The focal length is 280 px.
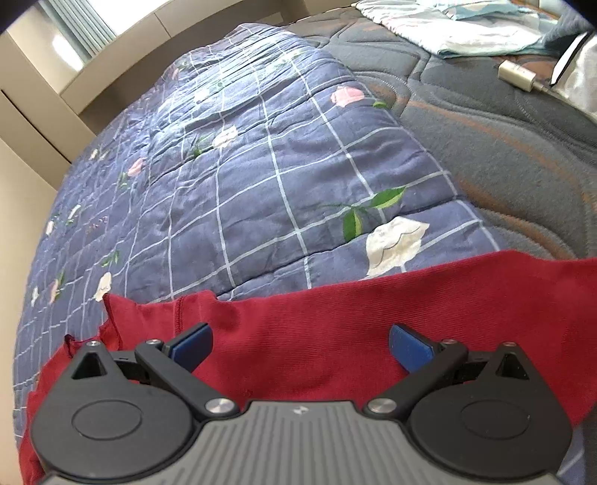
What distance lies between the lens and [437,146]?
0.862ft

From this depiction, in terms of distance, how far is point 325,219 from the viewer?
0.726ft

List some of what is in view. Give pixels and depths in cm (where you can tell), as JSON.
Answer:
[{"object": "dark red garment", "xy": [335, 321], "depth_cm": 17.0}, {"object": "blue floral checked quilt", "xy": [243, 178], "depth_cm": 28.0}, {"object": "pale folded cloth", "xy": [448, 26]}]

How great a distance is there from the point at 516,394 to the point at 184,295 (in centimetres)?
24.1

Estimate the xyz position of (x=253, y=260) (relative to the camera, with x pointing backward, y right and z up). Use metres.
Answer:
(-0.229, -0.041, -0.001)

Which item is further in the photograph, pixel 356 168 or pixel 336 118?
pixel 336 118

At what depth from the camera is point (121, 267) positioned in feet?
0.99

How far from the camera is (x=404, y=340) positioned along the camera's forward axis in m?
0.12

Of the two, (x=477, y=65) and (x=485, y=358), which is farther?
(x=477, y=65)

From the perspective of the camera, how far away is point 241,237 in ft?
0.80

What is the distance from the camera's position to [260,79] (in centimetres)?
40.3

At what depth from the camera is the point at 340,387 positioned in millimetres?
148

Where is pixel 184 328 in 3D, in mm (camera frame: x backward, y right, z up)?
(-210, -98, -58)

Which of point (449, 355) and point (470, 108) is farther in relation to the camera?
point (470, 108)

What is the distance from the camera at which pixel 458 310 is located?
0.473 ft

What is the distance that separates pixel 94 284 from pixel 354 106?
0.42m

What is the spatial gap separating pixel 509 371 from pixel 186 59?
1.01 m

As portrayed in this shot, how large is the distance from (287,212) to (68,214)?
0.66 m
